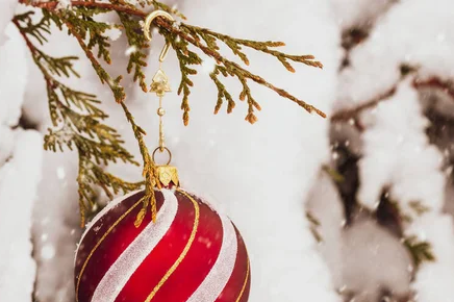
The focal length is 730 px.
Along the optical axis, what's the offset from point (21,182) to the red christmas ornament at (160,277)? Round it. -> -0.13 metres
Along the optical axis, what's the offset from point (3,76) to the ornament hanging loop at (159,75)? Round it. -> -0.10 metres
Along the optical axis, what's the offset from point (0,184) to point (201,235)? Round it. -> -0.12 metres
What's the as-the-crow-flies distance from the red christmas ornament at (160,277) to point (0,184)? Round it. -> 0.17 metres
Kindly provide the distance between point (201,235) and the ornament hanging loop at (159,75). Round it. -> 0.07 metres
